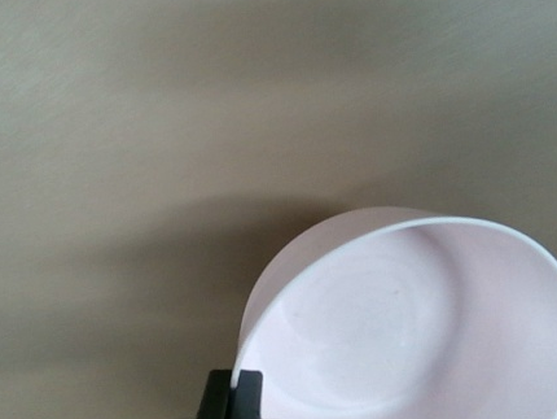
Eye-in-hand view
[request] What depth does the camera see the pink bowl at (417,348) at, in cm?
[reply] ~20.1 centimeters.
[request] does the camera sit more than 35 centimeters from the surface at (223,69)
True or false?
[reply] False.
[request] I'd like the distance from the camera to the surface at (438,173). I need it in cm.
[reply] ~22.2 centimeters.
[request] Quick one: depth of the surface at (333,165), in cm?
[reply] ~21.5 centimeters.
